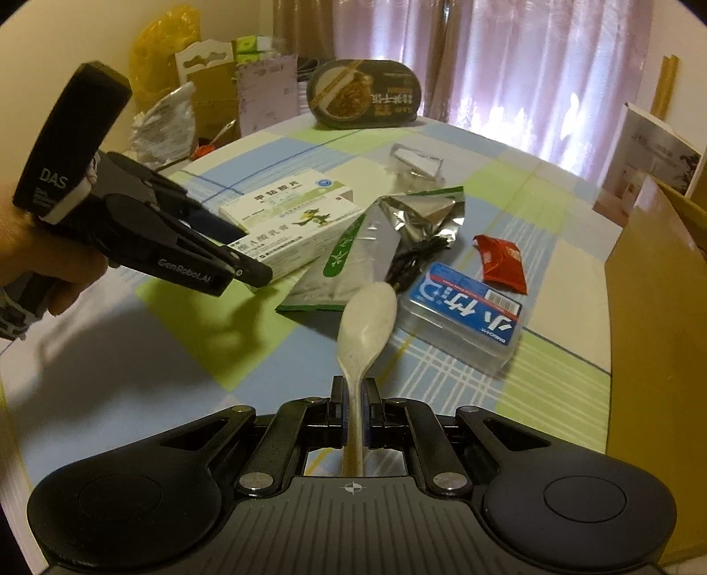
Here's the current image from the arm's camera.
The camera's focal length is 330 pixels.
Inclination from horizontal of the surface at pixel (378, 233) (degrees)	10 deg
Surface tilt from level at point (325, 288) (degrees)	30 deg
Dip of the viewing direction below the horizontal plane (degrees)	45 deg
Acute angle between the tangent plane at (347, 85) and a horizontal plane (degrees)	74 deg
